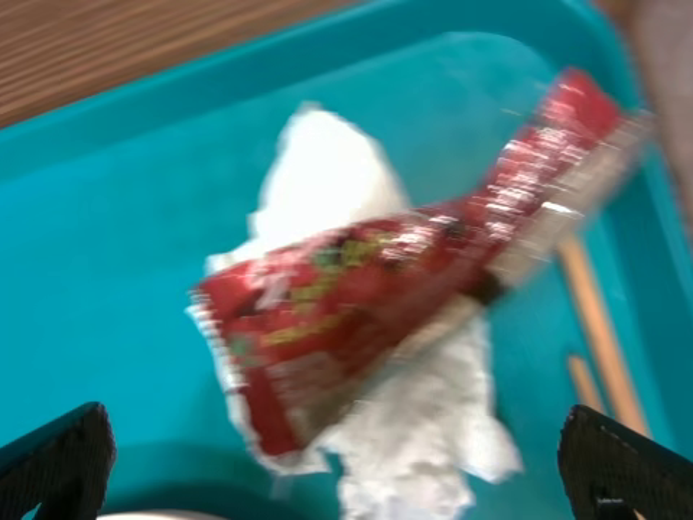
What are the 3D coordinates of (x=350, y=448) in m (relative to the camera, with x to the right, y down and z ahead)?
(0.001, 0.059, 0.148)

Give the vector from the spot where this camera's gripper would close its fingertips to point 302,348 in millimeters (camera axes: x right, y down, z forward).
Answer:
(-9, -10, 35)

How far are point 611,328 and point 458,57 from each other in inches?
4.26

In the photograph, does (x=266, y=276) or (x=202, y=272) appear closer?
(x=266, y=276)

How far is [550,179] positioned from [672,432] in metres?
0.09

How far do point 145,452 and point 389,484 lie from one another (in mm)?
97

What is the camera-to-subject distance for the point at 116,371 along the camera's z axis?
18.4 centimetres

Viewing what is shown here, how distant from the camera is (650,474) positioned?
0.07m

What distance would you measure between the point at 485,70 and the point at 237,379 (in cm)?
13.5

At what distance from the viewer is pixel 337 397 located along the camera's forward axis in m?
0.12

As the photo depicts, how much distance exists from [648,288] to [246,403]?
13.0 cm

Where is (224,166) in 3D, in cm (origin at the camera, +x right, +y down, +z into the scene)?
(-4.8, -3.6, 18.1)

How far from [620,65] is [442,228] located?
7.7 cm

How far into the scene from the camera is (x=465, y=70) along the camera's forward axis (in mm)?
170

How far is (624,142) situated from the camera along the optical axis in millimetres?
131

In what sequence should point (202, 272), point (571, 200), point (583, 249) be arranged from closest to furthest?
point (571, 200), point (583, 249), point (202, 272)

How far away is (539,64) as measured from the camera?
166mm

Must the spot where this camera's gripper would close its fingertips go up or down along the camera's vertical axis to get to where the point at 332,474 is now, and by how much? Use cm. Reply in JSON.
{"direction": "down", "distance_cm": 4.3}

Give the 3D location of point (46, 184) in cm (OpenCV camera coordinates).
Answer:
(-12.7, -3.2, 19.3)

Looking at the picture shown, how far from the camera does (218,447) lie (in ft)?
0.58

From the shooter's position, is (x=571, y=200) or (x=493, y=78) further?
(x=493, y=78)

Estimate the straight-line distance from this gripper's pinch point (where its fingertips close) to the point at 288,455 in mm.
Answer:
21

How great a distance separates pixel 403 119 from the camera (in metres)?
0.17

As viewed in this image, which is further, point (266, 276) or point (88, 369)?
point (88, 369)

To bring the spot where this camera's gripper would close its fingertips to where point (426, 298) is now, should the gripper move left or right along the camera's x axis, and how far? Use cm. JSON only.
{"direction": "right", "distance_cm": 2.5}

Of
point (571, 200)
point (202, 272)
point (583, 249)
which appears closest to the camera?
point (571, 200)

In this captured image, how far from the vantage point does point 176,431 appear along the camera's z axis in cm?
17.9
